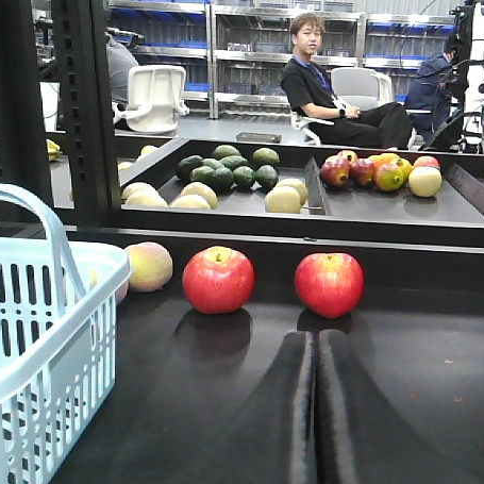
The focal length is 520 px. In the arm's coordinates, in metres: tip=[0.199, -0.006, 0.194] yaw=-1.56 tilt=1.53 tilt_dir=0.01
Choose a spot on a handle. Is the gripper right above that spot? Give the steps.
Handle: at (11, 194)
Where the gripper would land: below the image
Error right in the image ≈ -0.216 m
Error up in the image ≈ 0.273 m
Image right, in the arm's axes = (cos(yaw), sin(yaw)) = (cos(-1.56), sin(-1.56)) = (0.011, -1.000)
Image up, in the arm's axes = (-sin(yaw), cos(yaw)) = (1.000, 0.011)
Move = error right × image right + error up × image up = -0.216 × (0.011, -1.000) + 0.273 × (1.000, 0.011) = (0.271, 0.219) m
Target = tip + move = (0.199, -0.006) + (0.271, 0.219) = (0.470, 0.213) m
Length of the move = √(0.271² + 0.219²) = 0.348 m
Lined up (within 0.02 m)? 0.348 ≥ 0.02, so no
